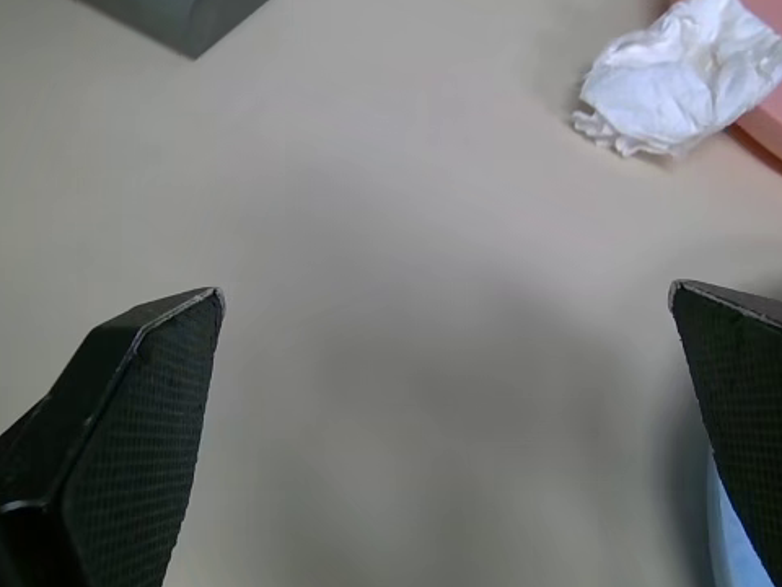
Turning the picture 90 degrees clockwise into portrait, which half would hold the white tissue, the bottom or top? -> bottom
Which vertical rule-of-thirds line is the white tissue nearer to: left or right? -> right
